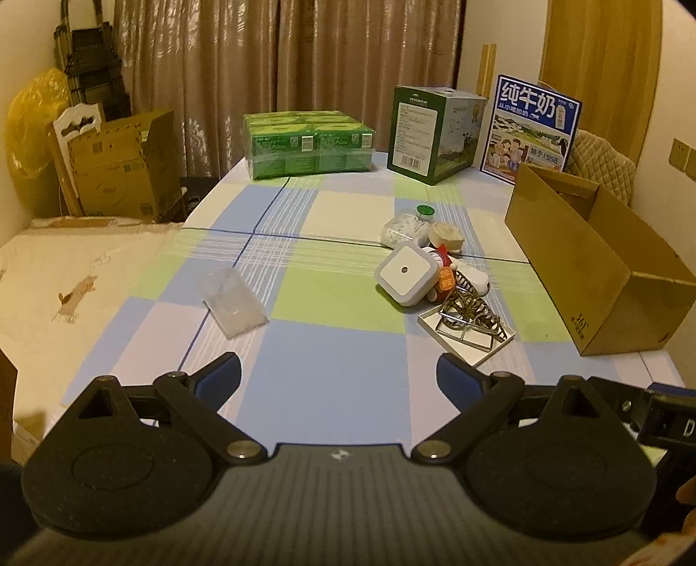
How far away does the point at <480, 200> sit from the point where this was shot? Roughly is fine. Write numbers in words. Answer: sixty-five centimetres
what's the real distance the point at <340, 39> to the point at <275, 429>
Roughly is fine. Write numbers in words. Answer: one hundred sixty-seven centimetres
distance the point at <158, 52> and the point at <480, 200>
Roughly is fine. Write numbers in words. Answer: one hundred seventy-eight centimetres
How far is the point at <326, 356> from where the picture was taken? Roughly is fine. Write numbers in words. Answer: thirty-two centimetres
is the point at <406, 166> more distant from the lens than the point at <573, 332>
(Y/N) Answer: Y
From the camera, how far is the point at <158, 52>? Roughly is fine. Write numbers in words. Answer: one hundred twenty-five centimetres
So is the point at <340, 39> further from the camera than 200 centimetres, would you say? (Y/N) Answer: N
